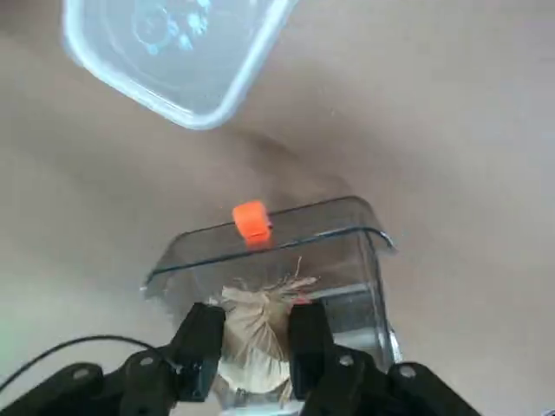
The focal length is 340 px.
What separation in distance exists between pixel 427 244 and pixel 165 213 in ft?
0.693

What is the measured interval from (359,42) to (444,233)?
0.156 meters

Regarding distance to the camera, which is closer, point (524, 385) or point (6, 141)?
point (6, 141)

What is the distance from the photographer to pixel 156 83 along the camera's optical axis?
0.716 feet

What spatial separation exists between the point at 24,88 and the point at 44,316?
8.78 inches

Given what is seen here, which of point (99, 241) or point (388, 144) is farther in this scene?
point (99, 241)

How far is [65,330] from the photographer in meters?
0.337

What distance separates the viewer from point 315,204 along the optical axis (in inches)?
10.03

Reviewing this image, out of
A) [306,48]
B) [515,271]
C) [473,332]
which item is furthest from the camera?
[473,332]

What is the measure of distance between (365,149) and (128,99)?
0.165m

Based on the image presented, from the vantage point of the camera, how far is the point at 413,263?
277mm

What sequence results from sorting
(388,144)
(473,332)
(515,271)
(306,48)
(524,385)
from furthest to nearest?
1. (524,385)
2. (473,332)
3. (515,271)
4. (388,144)
5. (306,48)

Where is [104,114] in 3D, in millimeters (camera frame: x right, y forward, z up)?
(-122, 231, 67)

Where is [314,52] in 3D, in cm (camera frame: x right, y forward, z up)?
(2.1, 20.6, 9.8)

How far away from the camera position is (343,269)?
0.283m

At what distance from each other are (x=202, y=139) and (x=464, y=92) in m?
0.175

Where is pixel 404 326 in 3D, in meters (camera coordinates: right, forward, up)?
(0.116, 0.311, -0.107)

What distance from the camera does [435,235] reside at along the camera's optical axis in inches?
10.36

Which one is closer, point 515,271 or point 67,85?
point 67,85

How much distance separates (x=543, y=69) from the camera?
8.01 inches

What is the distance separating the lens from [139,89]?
219 millimetres

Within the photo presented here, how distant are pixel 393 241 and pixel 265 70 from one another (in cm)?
16.1

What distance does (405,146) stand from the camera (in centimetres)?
23.1
